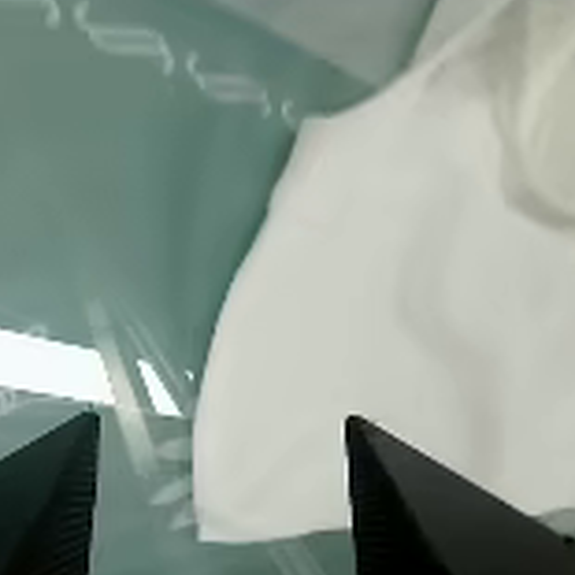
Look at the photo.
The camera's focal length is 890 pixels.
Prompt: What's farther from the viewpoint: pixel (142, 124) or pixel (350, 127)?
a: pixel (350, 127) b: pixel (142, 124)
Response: a

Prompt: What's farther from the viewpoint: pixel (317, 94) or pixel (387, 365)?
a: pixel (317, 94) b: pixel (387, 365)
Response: b

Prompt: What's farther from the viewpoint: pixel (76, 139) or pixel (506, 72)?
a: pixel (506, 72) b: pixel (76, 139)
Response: a

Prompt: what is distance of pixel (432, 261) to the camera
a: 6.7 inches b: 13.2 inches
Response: b

